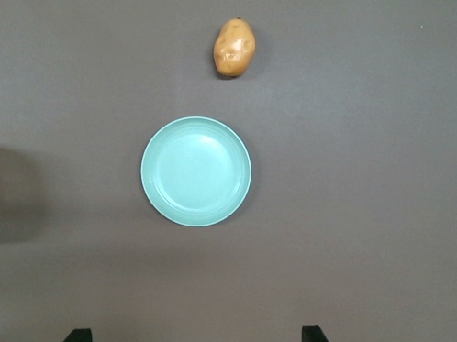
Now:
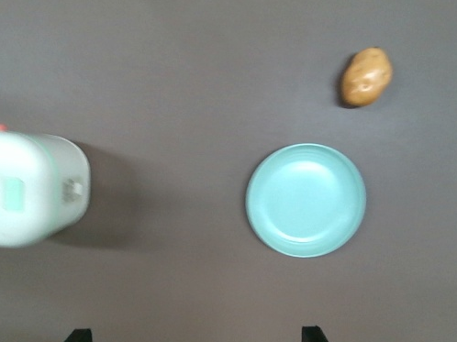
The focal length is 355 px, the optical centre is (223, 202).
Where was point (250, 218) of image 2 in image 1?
[150, 196]
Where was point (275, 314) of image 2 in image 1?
[188, 284]
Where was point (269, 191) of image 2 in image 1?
[162, 167]
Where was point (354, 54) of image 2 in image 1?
[221, 27]
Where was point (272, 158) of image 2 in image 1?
[159, 135]
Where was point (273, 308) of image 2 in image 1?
[186, 279]
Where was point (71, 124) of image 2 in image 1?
out of view
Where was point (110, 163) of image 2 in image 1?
[8, 158]
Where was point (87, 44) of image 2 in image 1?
out of view
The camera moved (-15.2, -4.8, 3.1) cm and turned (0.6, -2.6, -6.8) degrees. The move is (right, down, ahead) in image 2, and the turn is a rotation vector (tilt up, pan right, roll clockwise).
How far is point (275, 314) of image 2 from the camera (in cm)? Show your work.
Match in image 1: (188, 284)
Lens distortion: small
With the camera's turn undone = (188, 284) rotated by (-0.6, 2.6, 6.8) degrees = (194, 284)
Disparity in x = 194 - 275 = -81 px
Pixels from centre = 194 - 223 = -29 px
Depth = (focal length * move right - pixels from centre * move ahead) / disparity = (355 * (-15.2) - (-29) * 3.1) / (-81) = (-5396 - (-89.9)) / (-81) = -5306.1 / (-81) = 65.5 cm
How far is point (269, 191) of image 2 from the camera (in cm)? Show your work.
Match in image 1: (162, 167)
Lens distortion: small
With the camera's turn undone = (162, 167) rotated by (-0.6, 2.6, 6.8) degrees = (183, 165)
Disparity in x = 183 - 269 = -86 px
Pixels from centre = 183 - 223 = -40 px
Depth = (focal length * move right - pixels from centre * move ahead) / disparity = (355 * (-15.2) - (-40) * 3.1) / (-86) = (-5396 - (-124)) / (-86) = -5272 / (-86) = 61.3 cm
